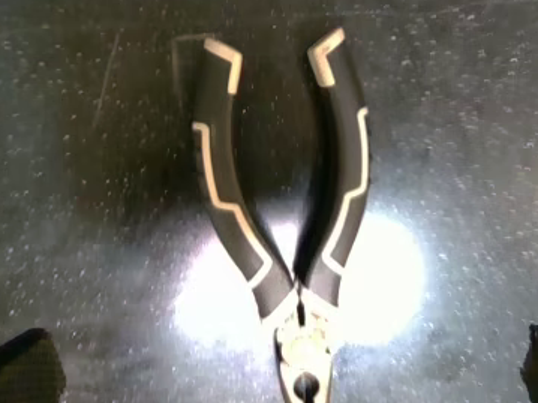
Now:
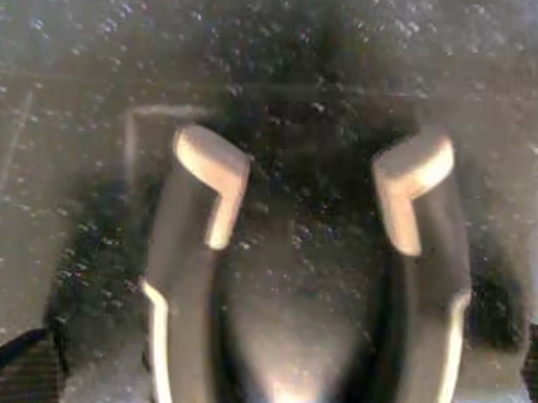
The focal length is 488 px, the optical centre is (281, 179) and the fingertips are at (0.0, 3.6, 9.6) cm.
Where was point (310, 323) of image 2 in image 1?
[288, 157]
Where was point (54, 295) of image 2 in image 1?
[137, 155]
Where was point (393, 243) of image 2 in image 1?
[320, 83]
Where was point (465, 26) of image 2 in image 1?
out of view
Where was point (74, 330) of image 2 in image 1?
[150, 176]
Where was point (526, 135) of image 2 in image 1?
[387, 30]
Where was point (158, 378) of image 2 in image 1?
[207, 176]
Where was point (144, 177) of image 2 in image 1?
[183, 77]
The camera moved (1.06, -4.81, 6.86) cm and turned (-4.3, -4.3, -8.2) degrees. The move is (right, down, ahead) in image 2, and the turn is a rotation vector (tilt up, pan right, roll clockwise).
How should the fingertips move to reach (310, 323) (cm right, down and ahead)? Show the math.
In image 1: (288, 157)
Lens distortion: small
With the camera's turn undone = (288, 157) rotated by (4.3, 4.3, 8.2) degrees = (331, 124)
Parallax in y = 124 - 323 = -199 px
Pixels from centre = 124 - 179 = -55 px
Depth = (focal length * move down - pixels from centre * move ahead) / parallax = (488 * (-4.81) - (-55) * 6.86) / (-199) = (-2347.28 - (-377.3)) / (-199) = -1969.98 / (-199) = 9.9 cm
Right of the camera = (x - centre x) * depth / focal length = (310 - 281) * 9.9 / 488 = 0.6 cm
Down from the camera = (y - centre y) * depth / focal length = (323 - 179) * 9.9 / 488 = 2.9 cm
Offset = (right, down, depth) - fingertips = (0.6, 2.9, 9.9) - (0.0, 3.6, 9.6) = (0.6, -0.7, 0.3) cm
Between the fingers? maybe
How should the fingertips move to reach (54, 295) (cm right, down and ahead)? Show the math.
In image 1: (137, 155)
Lens distortion: small
With the camera's turn undone = (137, 155) rotated by (4.3, 4.3, 8.2) degrees = (182, 101)
Parallax in y = 101 - 295 = -194 px
Pixels from centre = 101 - 179 = -78 px
Depth = (focal length * move down - pixels from centre * move ahead) / parallax = (488 * (-4.81) - (-78) * 6.86) / (-194) = (-2347.28 - (-535.08)) / (-194) = -1812.2 / (-194) = 9.3 cm
Right of the camera = (x - centre x) * depth / focal length = (54 - 281) * 9.3 / 488 = -4.3 cm
Down from the camera = (y - centre y) * depth / focal length = (295 - 179) * 9.3 / 488 = 2.2 cm
Offset = (right, down, depth) - fingertips = (-4.3, 2.2, 9.3) - (0.0, 3.6, 9.6) = (-4.3, -1.4, -0.3) cm
Between the fingers? maybe
